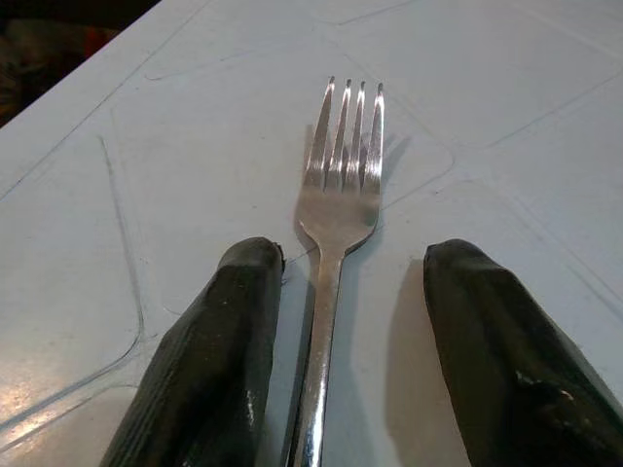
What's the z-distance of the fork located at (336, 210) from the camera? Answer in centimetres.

about 12 cm

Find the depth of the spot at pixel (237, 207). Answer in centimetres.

about 12 cm

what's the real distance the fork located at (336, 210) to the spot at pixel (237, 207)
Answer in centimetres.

about 3 cm

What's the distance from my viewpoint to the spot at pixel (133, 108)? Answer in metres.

about 0.15 m

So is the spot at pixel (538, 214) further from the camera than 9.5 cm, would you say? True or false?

true

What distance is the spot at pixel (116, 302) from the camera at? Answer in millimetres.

about 102 mm

